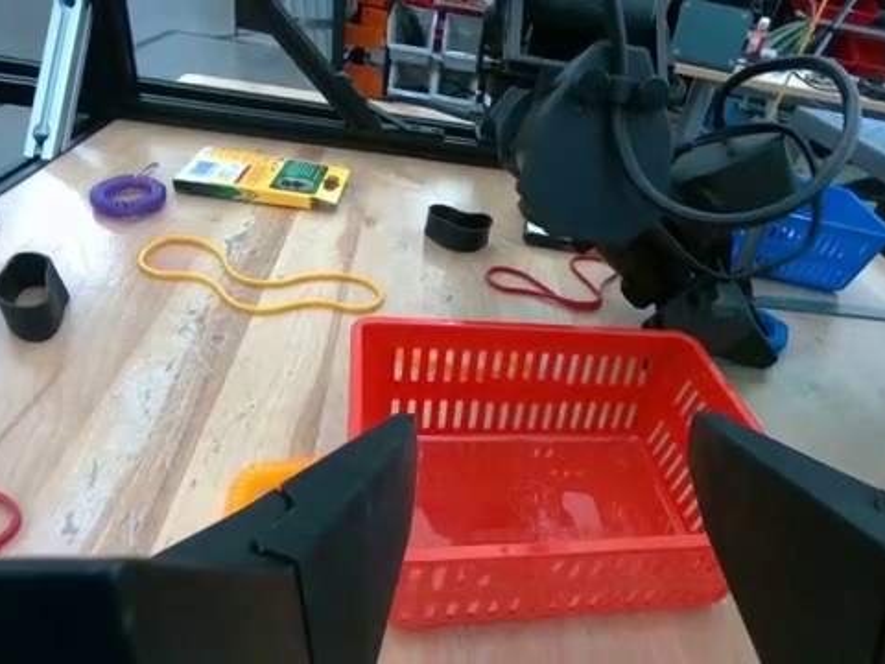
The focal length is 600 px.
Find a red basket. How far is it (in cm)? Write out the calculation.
Pixel: (557, 524)
Endpoints: (543, 615), (556, 328)
Span in the image = √((556 - 543)² + (615 - 328)²) = 287 px
Actual span ≈ 11.5 cm
Distance from the camera = focal length · actual span / span in the image = 600 · 11.5 / 287 = 24.0 cm
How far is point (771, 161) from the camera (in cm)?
30.0
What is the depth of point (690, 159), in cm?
32.9
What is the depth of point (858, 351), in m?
0.41
